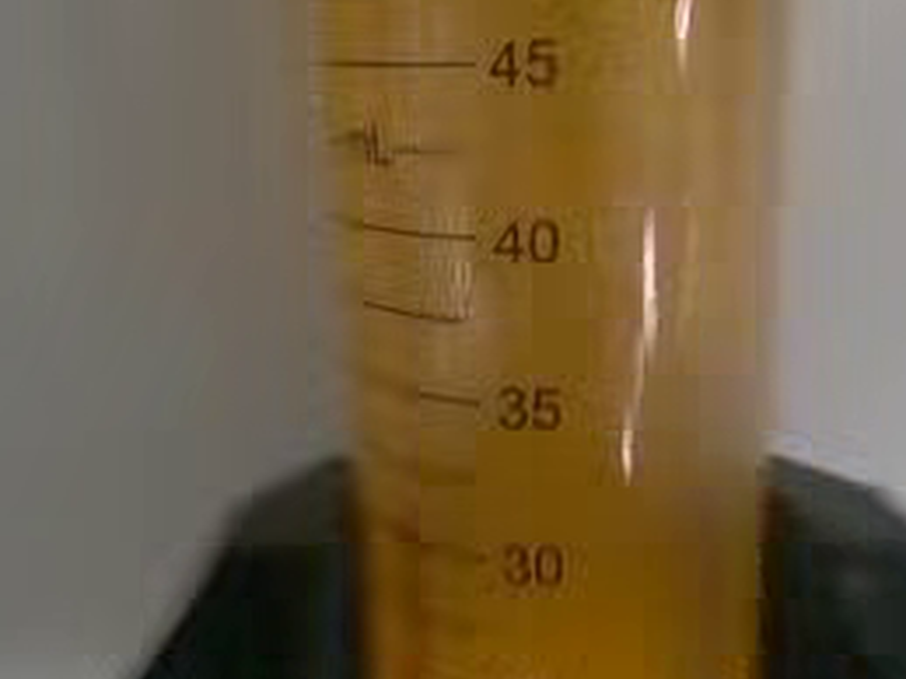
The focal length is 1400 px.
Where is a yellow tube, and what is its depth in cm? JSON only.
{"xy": [547, 26], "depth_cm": 7.2}
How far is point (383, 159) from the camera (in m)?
0.08
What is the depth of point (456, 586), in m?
0.08
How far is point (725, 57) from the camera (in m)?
0.08
